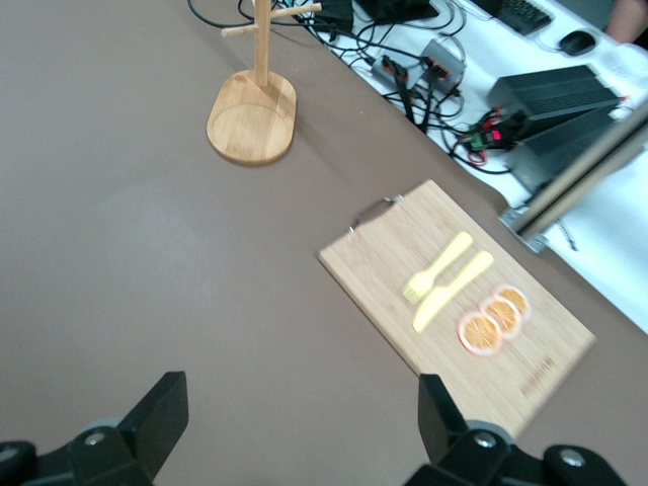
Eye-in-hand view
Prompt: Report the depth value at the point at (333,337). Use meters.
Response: approx. 0.502 m

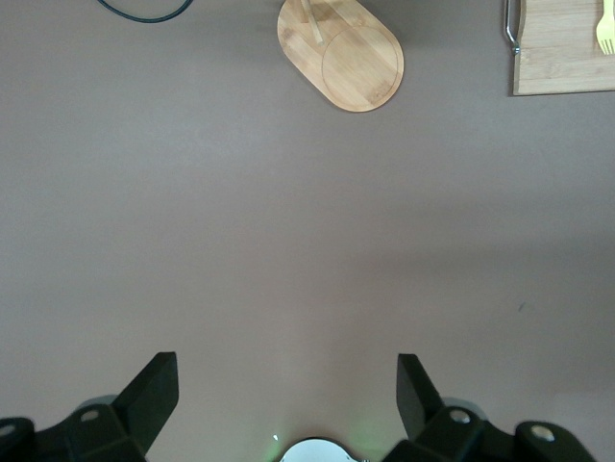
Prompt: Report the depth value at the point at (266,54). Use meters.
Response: approx. 0.592 m

